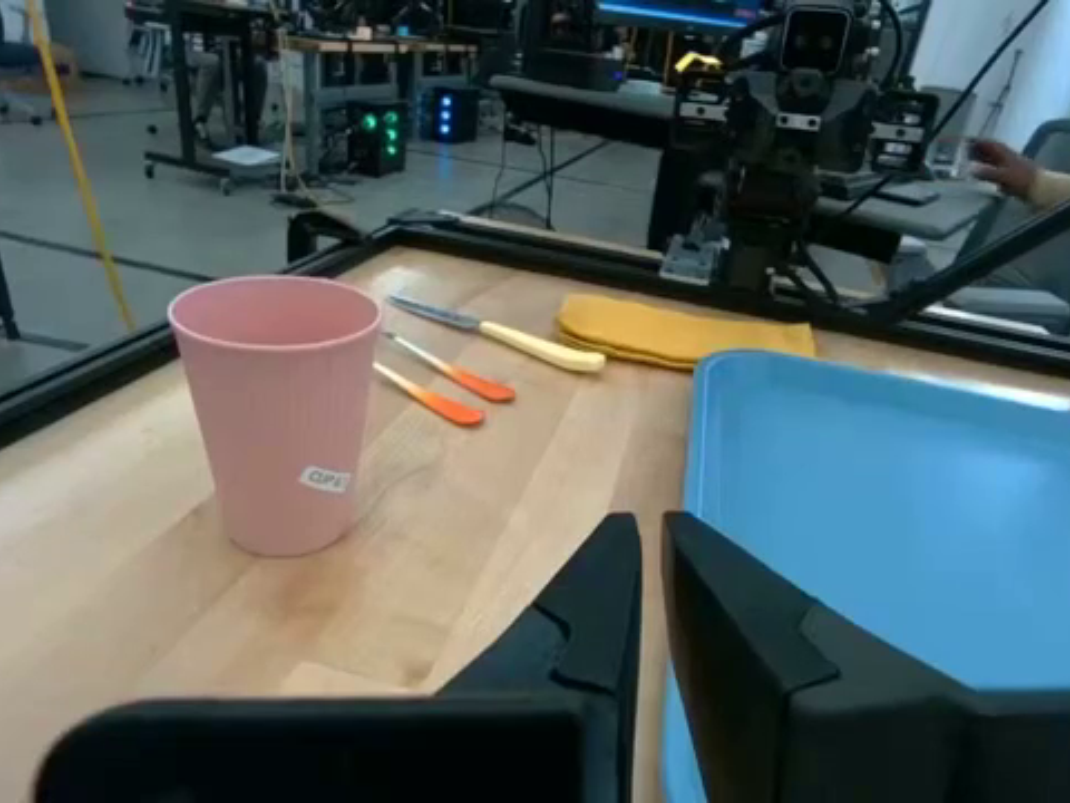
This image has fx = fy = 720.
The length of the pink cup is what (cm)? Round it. 12
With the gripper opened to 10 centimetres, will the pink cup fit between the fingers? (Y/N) Y.
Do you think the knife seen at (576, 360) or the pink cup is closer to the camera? pink cup
